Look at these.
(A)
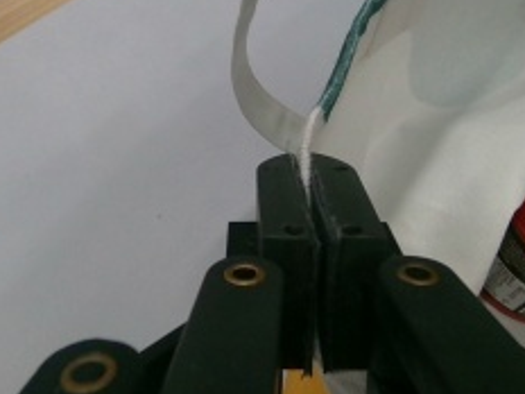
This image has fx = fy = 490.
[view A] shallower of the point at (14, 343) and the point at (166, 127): The point at (14, 343)
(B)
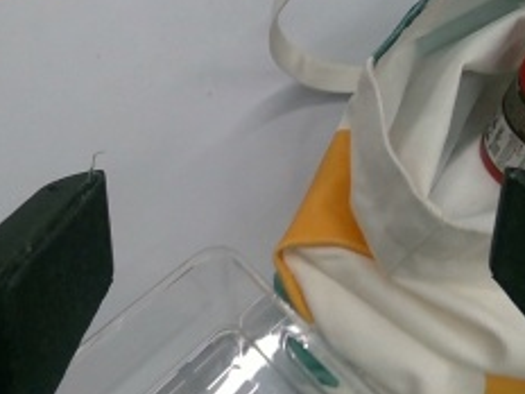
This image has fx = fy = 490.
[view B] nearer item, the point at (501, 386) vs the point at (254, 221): The point at (501, 386)
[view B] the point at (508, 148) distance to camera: 260 mm
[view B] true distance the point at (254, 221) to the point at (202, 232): 28 mm
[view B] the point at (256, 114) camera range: 306 mm
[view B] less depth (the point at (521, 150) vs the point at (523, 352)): The point at (523, 352)
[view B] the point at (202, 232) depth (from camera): 260 mm
